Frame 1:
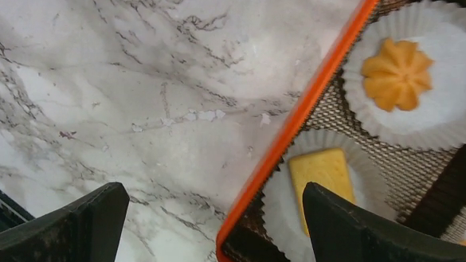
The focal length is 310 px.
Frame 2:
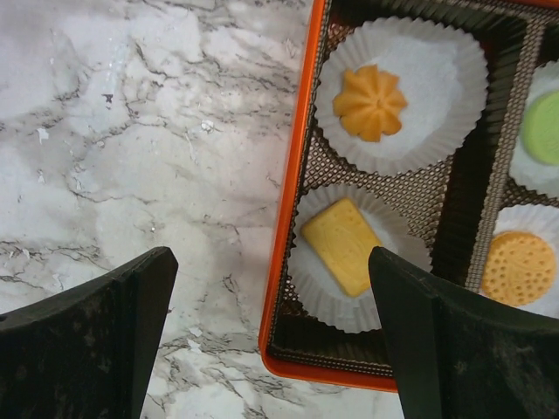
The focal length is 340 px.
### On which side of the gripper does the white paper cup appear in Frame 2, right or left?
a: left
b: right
b

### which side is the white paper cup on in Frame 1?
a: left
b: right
b

